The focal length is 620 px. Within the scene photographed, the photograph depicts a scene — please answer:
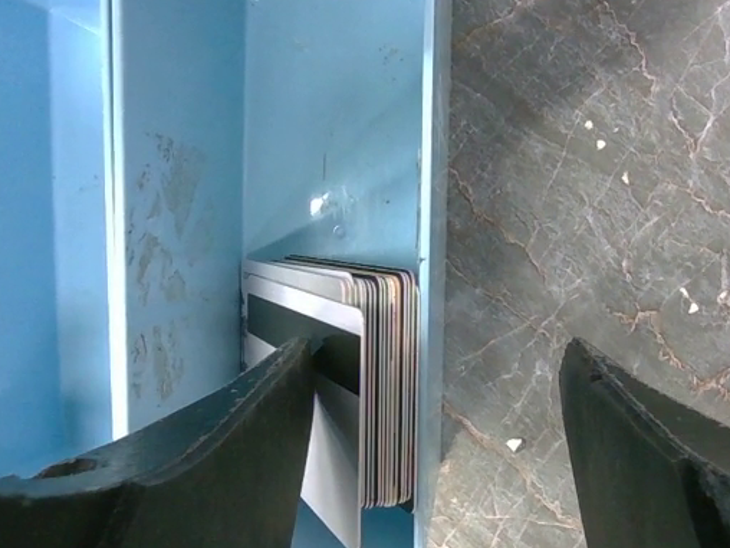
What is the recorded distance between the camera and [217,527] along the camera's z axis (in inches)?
3.40

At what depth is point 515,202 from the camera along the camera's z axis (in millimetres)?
200

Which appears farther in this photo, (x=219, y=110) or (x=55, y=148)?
(x=55, y=148)

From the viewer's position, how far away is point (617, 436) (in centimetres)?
9.6

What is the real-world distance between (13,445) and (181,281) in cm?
9.7

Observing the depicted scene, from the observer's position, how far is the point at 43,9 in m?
0.229

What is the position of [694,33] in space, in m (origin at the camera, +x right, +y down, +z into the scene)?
(0.103, -0.075, 0.183)

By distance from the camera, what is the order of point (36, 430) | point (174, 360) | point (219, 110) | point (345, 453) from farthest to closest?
point (36, 430) > point (219, 110) > point (174, 360) > point (345, 453)

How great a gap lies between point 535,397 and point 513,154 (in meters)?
0.081

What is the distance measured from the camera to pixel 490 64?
19.9cm

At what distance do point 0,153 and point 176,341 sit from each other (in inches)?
3.77

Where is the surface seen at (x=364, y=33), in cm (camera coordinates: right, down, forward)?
(0.0, -7.9, 20.6)

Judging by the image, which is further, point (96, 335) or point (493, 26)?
point (96, 335)

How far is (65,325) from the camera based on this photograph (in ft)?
0.786

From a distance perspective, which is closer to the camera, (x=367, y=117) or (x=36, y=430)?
(x=367, y=117)

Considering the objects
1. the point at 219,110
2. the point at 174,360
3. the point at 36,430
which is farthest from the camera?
the point at 36,430

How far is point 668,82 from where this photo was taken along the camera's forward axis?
7.31 inches

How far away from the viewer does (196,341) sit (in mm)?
187

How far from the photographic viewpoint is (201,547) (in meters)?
0.081

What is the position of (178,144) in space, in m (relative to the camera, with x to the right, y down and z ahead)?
(-0.050, -0.035, 0.176)

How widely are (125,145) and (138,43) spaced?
2.6 cm

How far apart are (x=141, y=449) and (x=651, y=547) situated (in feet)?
0.228

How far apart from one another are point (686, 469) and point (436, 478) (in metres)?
0.142
